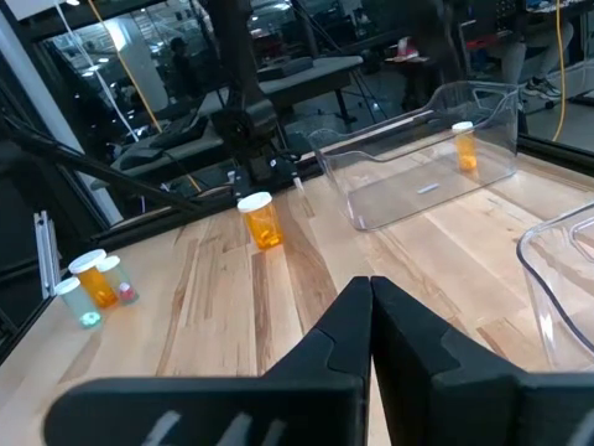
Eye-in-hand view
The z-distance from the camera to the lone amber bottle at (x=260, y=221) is 524 mm.
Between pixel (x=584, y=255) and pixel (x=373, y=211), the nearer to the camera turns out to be pixel (x=584, y=255).
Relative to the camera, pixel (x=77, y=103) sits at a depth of 3675 mm.
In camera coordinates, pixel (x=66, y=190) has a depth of 724 mm.
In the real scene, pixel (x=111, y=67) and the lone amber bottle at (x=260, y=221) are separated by 3749 mm, point to point.
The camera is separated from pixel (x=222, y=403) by 36 mm.
